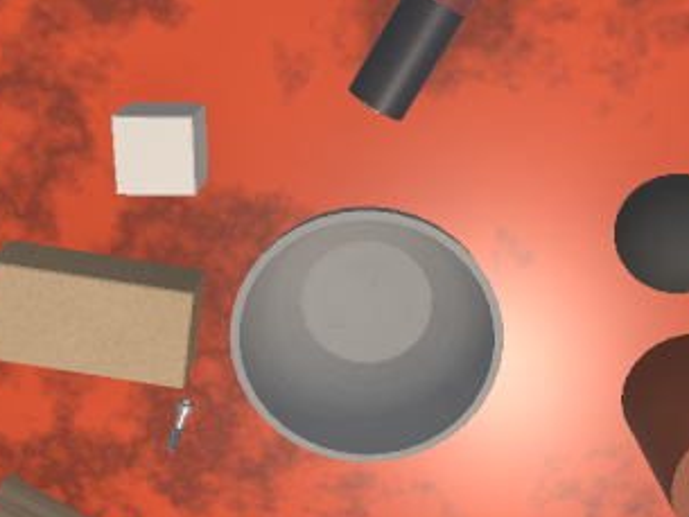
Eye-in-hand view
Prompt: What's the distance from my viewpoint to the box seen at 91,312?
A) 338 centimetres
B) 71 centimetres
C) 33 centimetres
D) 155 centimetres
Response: C) 33 centimetres

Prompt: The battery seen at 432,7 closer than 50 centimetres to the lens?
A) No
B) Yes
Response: B) Yes

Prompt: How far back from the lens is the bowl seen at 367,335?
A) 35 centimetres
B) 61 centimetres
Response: A) 35 centimetres

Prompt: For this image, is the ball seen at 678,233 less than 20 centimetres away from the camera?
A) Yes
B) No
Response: B) No

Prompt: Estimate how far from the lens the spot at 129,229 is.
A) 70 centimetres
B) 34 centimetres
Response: B) 34 centimetres

